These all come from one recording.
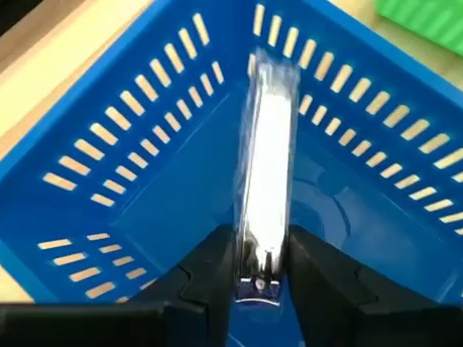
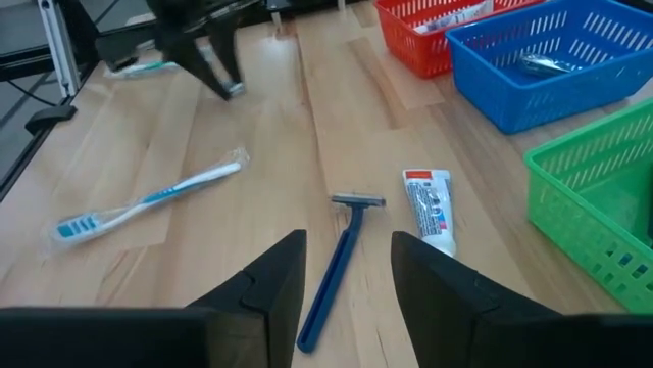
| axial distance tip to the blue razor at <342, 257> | 104 millimeters |
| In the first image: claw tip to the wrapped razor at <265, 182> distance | 24 millimeters |
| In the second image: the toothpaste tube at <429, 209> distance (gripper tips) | 138 millimeters |
